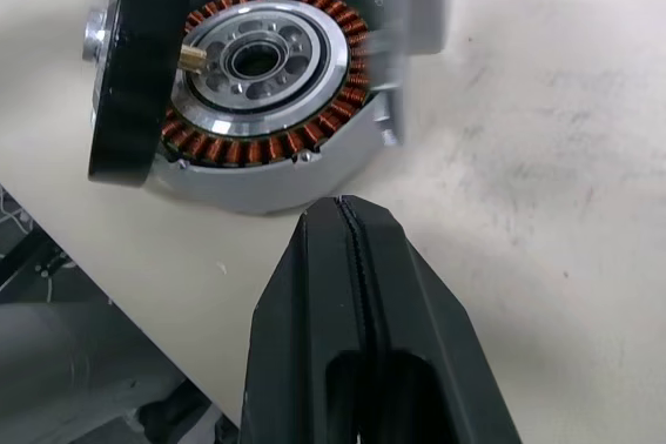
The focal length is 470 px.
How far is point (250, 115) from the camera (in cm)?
13.6
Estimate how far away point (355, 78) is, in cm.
13.6
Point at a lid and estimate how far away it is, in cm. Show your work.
Location: (150, 8)
Edges: (111, 31), (179, 46)
Size in pixels = sqrt((179 - 111)^2 + (46 - 31)^2) = 70 px
Actual size: about 1.5 cm
Depth = focal length * actual size / size in pixels = 470 * 1.5 / 70 = 10.1 cm
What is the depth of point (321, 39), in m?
0.14
